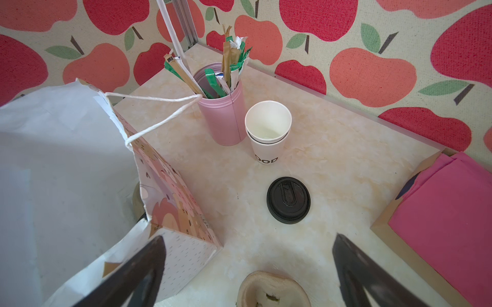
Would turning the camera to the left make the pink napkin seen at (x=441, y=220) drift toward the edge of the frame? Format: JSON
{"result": "yes"}
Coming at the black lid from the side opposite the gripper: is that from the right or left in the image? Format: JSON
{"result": "right"}
